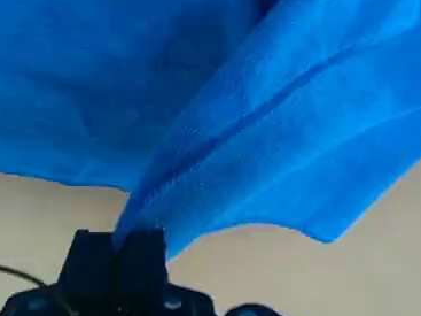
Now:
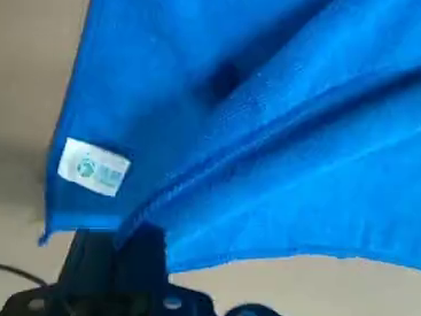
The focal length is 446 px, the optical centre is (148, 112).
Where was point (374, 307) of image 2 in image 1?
hidden
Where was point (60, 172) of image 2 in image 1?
out of view
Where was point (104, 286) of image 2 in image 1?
on the gripper
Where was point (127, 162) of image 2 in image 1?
out of view
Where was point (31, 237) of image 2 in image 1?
out of view
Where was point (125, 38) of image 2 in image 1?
out of view
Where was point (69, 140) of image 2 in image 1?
out of view
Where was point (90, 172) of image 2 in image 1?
out of view
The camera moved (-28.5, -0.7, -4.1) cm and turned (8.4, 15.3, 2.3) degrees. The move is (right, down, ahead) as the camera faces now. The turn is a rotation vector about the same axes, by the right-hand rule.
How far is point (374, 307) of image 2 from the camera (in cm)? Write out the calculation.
In image 1: hidden, so can't triangulate
Depth by eye ≈ 37.4 cm
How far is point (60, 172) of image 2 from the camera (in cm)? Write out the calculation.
In image 1: out of view, so can't triangulate
Depth by eye ≈ 22.8 cm
